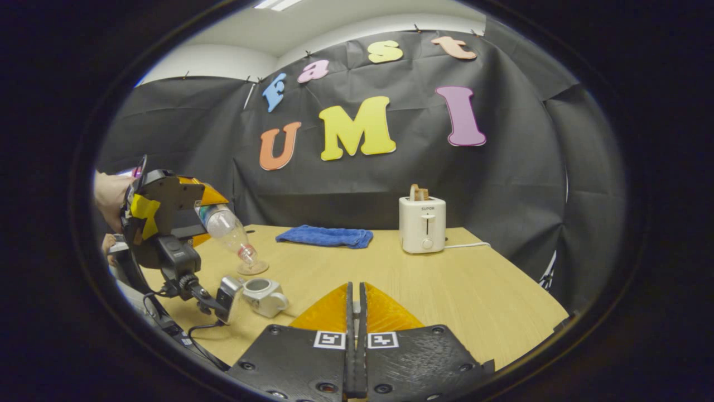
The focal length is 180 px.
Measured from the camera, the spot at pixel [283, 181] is 87.5cm away.
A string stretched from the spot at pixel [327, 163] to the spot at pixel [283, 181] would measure 28.4cm.
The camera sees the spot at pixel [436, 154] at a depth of 57.9cm.
